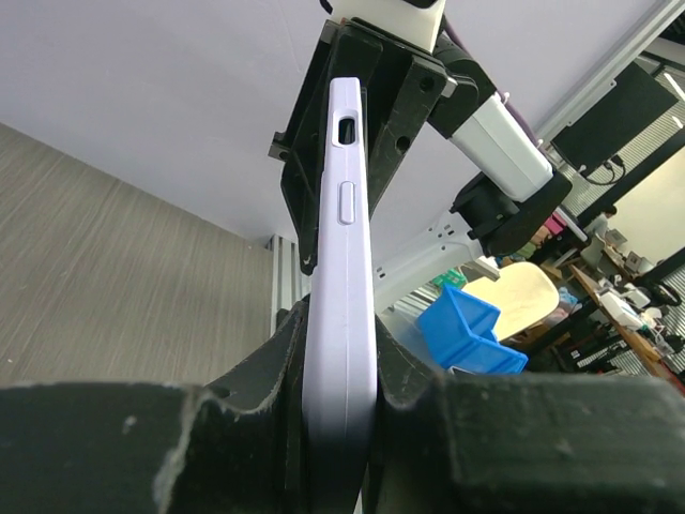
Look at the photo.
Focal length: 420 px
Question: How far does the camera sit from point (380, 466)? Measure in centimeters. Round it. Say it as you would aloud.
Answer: seven centimetres

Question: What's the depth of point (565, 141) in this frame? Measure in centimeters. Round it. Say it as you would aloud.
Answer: ninety centimetres

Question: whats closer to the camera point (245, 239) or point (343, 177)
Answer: point (343, 177)

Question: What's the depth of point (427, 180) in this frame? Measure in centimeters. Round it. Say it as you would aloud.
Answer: eighty-two centimetres

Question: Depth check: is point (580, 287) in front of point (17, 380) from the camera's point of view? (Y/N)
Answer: N

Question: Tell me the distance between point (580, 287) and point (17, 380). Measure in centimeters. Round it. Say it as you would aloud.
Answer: three hundred seventy-five centimetres

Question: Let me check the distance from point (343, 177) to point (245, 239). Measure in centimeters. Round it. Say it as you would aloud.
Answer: seventy-eight centimetres

